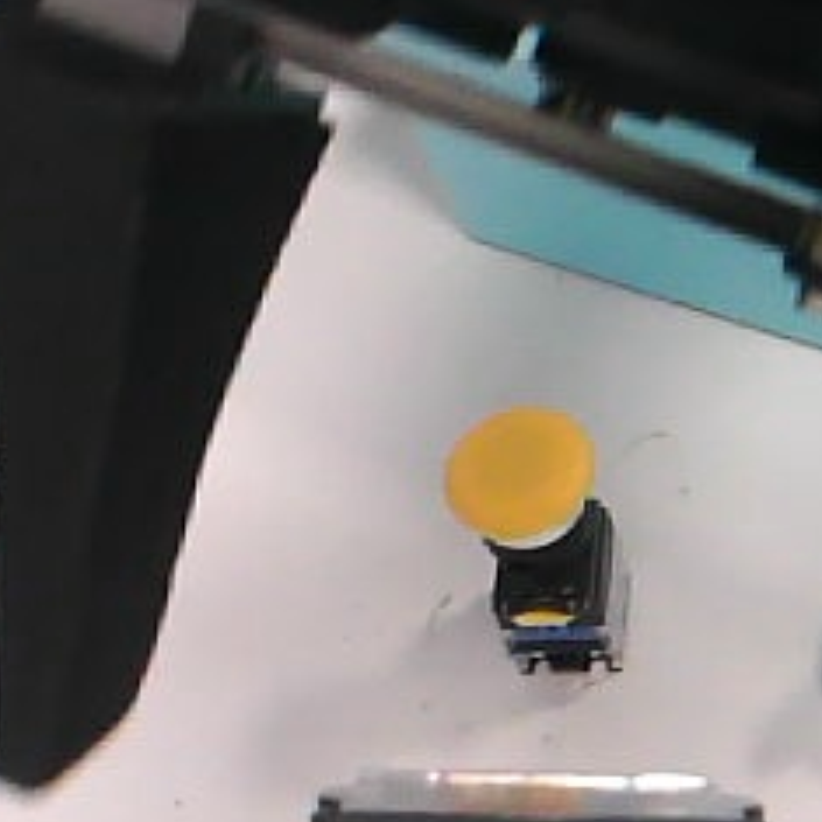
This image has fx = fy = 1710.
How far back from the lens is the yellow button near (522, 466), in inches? Roughly 16.1 in from the viewpoint.
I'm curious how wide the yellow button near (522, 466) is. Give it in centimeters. My estimate is 3.6 cm.
